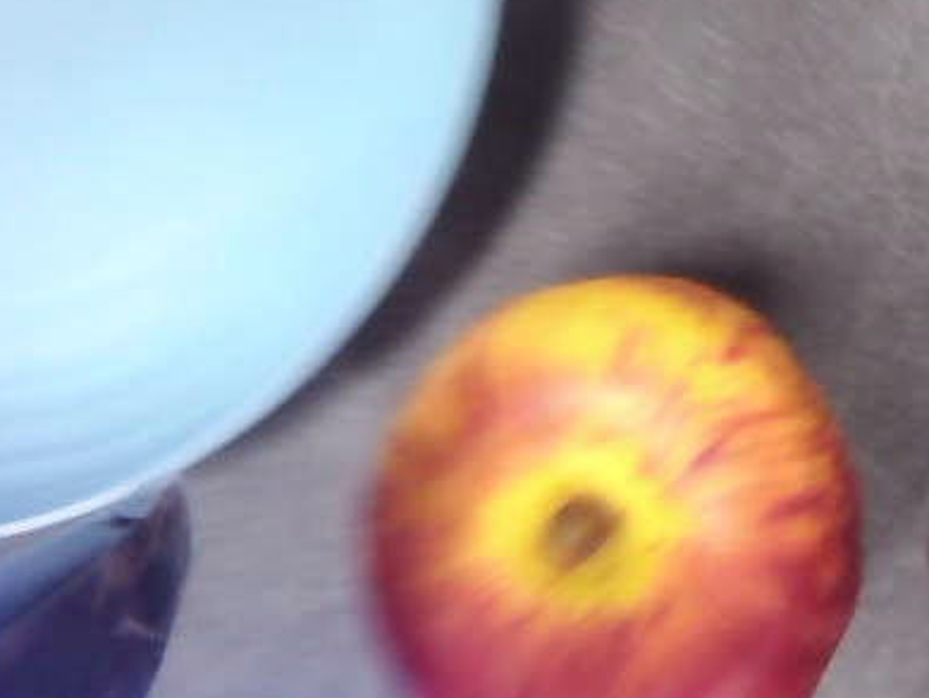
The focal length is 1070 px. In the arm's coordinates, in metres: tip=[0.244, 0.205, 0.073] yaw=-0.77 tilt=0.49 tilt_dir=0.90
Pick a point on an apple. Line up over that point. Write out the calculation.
Apple: pixel (614, 558)
Going straight down, the gripper lands at: (567, 511)
Error right in the image ≈ 0.006 m
Error up in the image ≈ -0.005 m
Image right, in the arm's axes = (cos(yaw), sin(yaw)) = (cos(-0.77), sin(-0.77)) = (0.718, -0.696)
Image up, in the arm's axes = (-sin(yaw), cos(yaw)) = (0.696, 0.718)
Move = error right * image right + error up * image up = 0.006 * (0.718, -0.696) + (-0.005) * (0.696, 0.718) = (0.001, -0.008) m
New position = tip + move = (0.244, 0.205) + (0.001, -0.008) = (0.245, 0.197) m
Length of the move = sqrt(0.001^2 + (-0.008)^2) = 0.008 m
Lined up already (within 0.02 m)? 0.008 < 0.02, so yes
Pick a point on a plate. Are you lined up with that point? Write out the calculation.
Plate: pixel (144, 3)
Going straight down, the gripper lands at: (567, 511)
Error right in the image ≈ -0.083 m
Error up in the image ≈ 0.090 m
Image right, in the arm's axes = (cos(yaw), sin(yaw)) = (cos(-0.77), sin(-0.77)) = (0.718, -0.696)
Image up, in the arm's axes = (-sin(yaw), cos(yaw)) = (0.696, 0.718)
Move = error right * image right + error up * image up = -0.083 * (0.718, -0.696) + 0.090 * (0.696, 0.718) = (0.003, 0.122) m
New position = tip + move = (0.244, 0.205) + (0.003, 0.122) = (0.247, 0.327) m
Length of the move = sqrt(0.003^2 + 0.122^2) = 0.122 m
Lined up (within 0.02 m)? 0.122 >= 0.02, so no
